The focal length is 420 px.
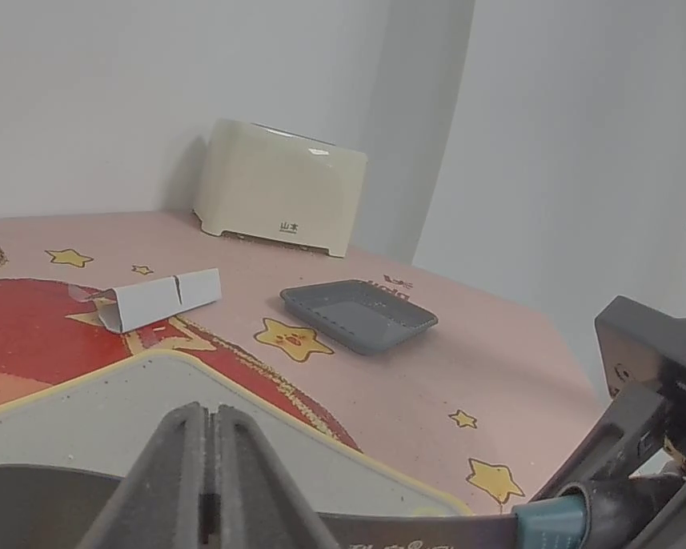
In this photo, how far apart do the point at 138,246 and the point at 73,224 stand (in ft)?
0.26

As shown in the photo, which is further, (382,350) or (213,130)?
(213,130)

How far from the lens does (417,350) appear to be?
38.0 centimetres

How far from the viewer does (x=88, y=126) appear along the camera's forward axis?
1.168ft

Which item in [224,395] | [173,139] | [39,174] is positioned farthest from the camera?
[173,139]

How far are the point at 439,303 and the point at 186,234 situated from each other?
0.33m

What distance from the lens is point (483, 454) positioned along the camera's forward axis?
25.2cm

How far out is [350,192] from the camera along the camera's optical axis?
0.59m

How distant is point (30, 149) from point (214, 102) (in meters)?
0.30

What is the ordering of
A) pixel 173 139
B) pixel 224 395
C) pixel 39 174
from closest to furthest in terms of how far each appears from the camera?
1. pixel 224 395
2. pixel 39 174
3. pixel 173 139

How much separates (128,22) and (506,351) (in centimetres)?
53.8

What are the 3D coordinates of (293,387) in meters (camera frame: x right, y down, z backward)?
(-0.028, 0.069, -0.253)

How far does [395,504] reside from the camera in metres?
0.18

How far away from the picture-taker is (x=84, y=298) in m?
0.24

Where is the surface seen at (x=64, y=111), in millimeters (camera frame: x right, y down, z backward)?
(-265, -158, -320)

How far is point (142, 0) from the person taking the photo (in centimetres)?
35.1

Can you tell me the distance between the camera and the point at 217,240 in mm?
496

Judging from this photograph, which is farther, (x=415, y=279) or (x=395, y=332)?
(x=415, y=279)

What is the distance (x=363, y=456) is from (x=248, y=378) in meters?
0.08

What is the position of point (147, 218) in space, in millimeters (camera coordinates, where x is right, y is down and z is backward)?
(-243, -69, -480)

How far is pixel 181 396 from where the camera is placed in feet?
0.65

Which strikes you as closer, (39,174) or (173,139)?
(39,174)

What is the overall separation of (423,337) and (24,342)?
1.118ft
